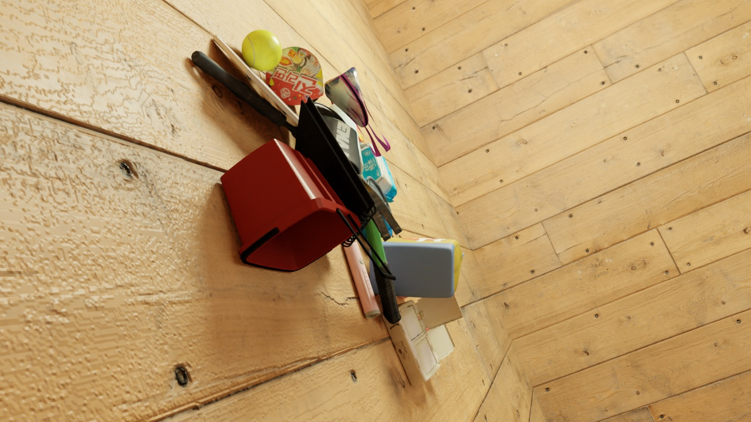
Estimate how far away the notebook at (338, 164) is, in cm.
77.2
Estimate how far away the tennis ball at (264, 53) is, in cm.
88.3
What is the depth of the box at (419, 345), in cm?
102.2
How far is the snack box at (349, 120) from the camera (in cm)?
132.9
